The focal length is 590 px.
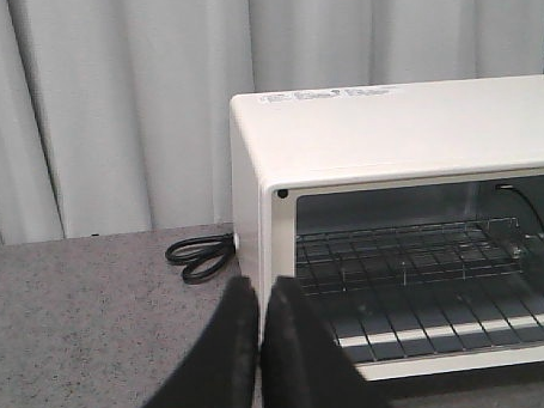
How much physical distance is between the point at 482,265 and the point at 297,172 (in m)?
0.28

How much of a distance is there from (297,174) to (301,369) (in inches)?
13.23

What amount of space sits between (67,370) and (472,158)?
38.6 centimetres

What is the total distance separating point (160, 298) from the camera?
2.036 ft

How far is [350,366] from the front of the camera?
0.08 m

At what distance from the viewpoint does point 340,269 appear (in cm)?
59.1

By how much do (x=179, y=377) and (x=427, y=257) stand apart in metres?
0.56

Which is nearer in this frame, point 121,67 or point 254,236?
point 254,236

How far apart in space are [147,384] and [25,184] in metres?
0.29

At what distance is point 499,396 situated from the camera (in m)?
0.51

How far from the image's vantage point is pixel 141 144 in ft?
2.31

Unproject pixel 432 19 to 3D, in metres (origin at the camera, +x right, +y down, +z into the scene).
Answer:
(0.189, -0.217, 0.686)

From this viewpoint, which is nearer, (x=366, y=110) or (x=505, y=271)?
(x=366, y=110)

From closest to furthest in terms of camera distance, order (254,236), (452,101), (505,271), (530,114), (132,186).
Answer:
(254,236), (530,114), (452,101), (505,271), (132,186)

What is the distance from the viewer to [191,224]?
76.2 centimetres

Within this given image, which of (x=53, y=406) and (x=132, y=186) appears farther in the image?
(x=132, y=186)

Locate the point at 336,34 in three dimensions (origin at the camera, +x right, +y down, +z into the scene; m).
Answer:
(0.076, -0.201, 0.684)

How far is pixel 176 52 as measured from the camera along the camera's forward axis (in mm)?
659

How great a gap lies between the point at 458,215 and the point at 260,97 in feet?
0.88

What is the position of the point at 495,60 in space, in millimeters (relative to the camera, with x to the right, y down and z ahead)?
(291, -187, 764)

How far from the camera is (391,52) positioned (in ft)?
2.33

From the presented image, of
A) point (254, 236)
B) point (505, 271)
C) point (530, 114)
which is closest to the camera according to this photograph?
point (254, 236)

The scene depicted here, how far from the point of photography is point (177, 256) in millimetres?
672
